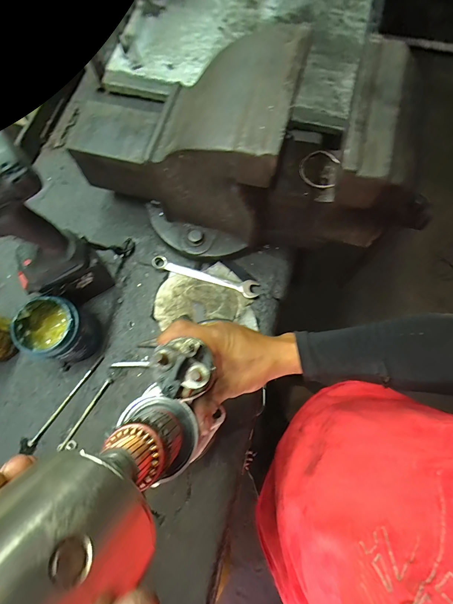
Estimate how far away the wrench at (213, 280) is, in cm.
54.7
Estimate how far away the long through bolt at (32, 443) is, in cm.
48.7
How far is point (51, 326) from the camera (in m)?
0.432
